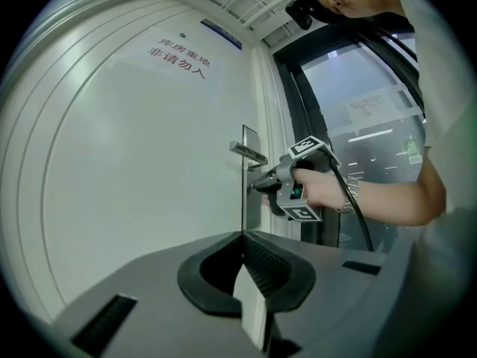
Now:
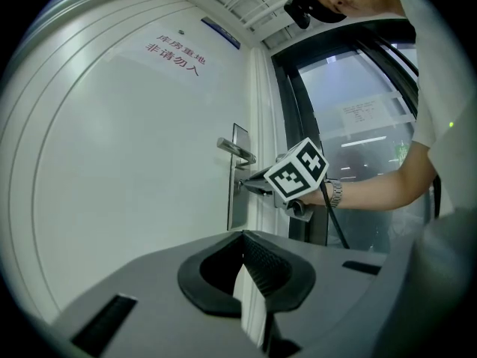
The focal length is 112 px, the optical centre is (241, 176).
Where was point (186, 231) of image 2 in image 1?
[202, 237]
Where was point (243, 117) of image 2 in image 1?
[251, 118]
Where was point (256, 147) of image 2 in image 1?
[266, 148]
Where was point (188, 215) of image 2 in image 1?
[203, 221]
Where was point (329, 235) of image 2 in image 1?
[340, 233]
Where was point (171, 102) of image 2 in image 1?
[178, 107]
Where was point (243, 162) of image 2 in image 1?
[255, 164]
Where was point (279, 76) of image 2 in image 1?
[283, 74]
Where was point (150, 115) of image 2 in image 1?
[159, 121]
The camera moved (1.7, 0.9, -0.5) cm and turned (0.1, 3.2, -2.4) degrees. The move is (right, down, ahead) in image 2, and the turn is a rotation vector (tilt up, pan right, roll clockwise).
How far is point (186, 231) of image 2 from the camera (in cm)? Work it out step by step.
Same point in image 1: (202, 237)
Lens distortion: too large to triangulate
Estimated depth ~ 21.8 cm
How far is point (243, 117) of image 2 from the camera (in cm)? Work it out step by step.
Same point in image 1: (251, 118)
Lens distortion: small
With the camera's turn undone = (251, 118) rotated by (-0.1, -3.2, 2.4) degrees = (247, 119)
Parallax in x = 247 - 243 = 4 px, too small to triangulate
Estimated depth ~ 40.0 cm
